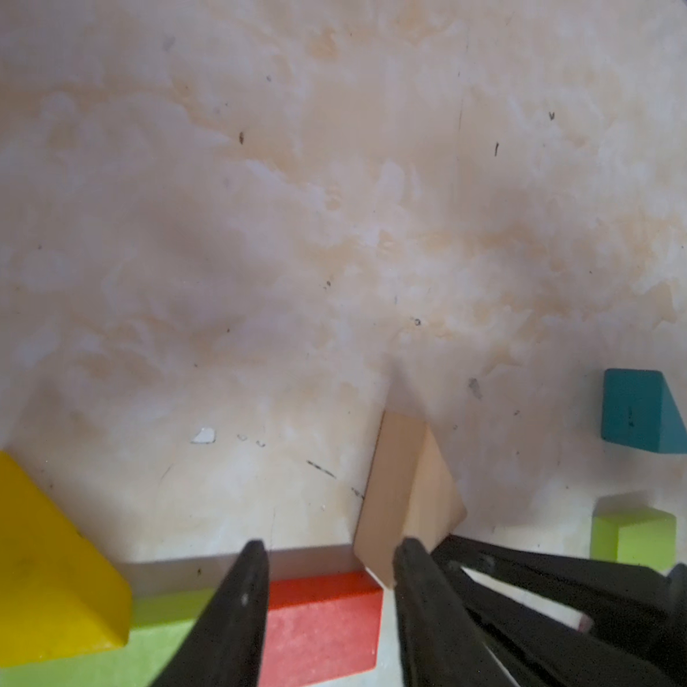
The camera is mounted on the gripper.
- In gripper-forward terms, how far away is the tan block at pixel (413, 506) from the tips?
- 1.6 inches.
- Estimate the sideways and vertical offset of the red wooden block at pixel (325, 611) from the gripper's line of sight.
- 0.1 inches to the left, 2.3 inches down.
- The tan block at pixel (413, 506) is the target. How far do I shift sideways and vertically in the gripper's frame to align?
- 1.2 inches to the right, 1.0 inches down.
